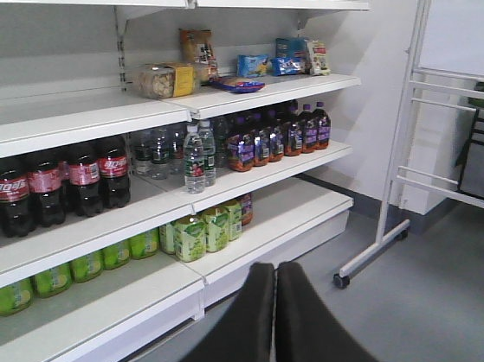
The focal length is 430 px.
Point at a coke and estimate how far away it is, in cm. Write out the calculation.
Pixel: (110, 148)
Edge pixels: (100, 172), (127, 170)
Size in the image = √((127 - 100)² + (172 - 170)²) = 27 px
Actual size ≈ 7.4 cm
Distance from the camera = focal length · actual size / size in the image = 430 · 7.4 / 27 = 117.9 cm
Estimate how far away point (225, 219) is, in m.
1.516
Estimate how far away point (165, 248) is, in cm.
149.6
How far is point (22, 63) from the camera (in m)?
1.172
